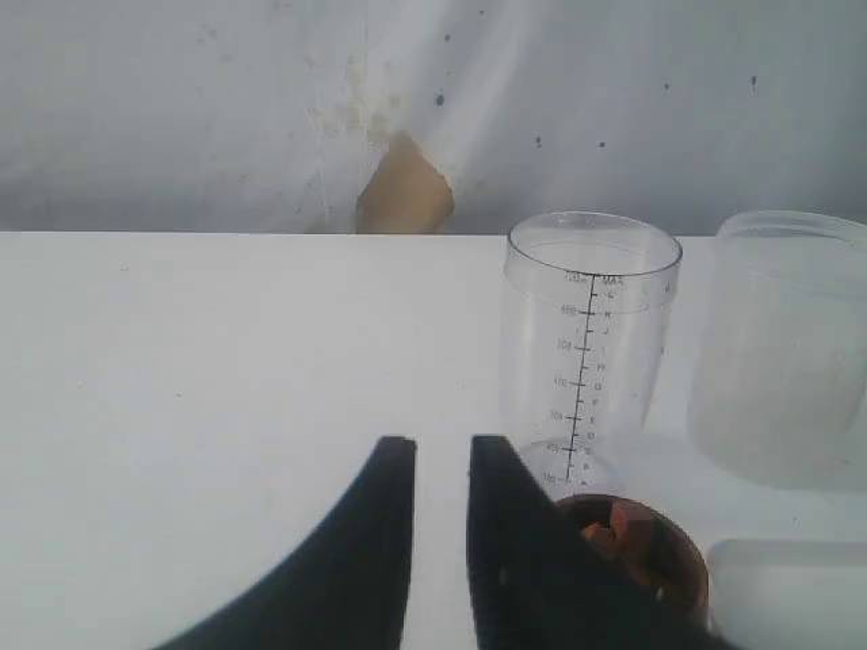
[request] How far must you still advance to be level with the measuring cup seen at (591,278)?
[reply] Roughly 17.9 cm ahead of the tips.
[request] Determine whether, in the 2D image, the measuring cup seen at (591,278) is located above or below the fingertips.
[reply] The measuring cup seen at (591,278) appears above the fingertips in the 2D image.
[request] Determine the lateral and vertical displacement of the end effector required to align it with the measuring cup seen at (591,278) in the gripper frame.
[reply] Move 6.9 cm to the right and 2.5 cm down.
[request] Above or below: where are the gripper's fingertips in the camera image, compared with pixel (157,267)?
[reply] The gripper's fingertips appear below pixel (157,267) in the camera image.
